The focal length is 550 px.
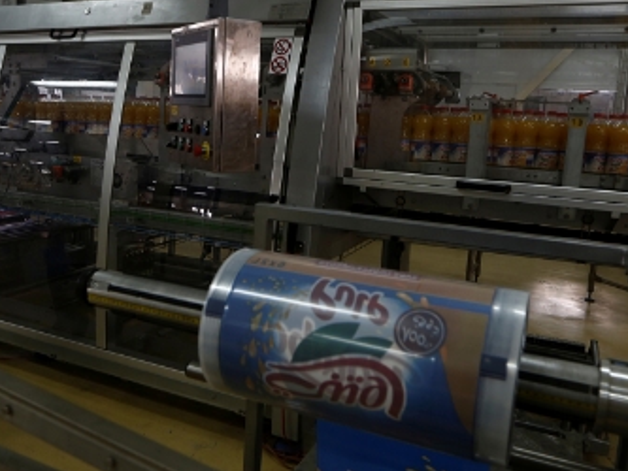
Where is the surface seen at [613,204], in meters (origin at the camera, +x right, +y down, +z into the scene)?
(1.09, -0.12, 2.11)

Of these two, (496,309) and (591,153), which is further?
(591,153)

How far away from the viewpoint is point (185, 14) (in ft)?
7.98

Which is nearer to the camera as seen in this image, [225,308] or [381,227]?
[225,308]

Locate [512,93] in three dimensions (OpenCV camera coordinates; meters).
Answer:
(1.09, -0.80, 3.11)

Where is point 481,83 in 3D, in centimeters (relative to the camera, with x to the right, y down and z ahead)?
(99, -91, 328)

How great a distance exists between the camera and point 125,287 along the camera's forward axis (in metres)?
1.28

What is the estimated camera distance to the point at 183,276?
3.34 meters

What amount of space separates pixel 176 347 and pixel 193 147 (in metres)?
1.43

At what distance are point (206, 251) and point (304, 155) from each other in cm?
147

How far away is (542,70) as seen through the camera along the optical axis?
3.04m

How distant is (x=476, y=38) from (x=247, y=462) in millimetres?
2259

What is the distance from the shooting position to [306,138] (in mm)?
2277

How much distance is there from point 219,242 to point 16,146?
1748mm

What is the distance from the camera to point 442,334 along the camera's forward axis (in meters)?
0.80

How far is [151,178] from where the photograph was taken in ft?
9.78

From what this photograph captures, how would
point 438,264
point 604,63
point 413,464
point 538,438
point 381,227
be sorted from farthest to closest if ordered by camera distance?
point 438,264 → point 604,63 → point 538,438 → point 381,227 → point 413,464

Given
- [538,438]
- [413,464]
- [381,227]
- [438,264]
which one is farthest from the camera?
[438,264]

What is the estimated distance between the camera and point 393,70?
250 centimetres

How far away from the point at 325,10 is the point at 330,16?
0.14ft

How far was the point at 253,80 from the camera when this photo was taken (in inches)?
71.1

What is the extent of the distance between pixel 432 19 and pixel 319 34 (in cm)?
54
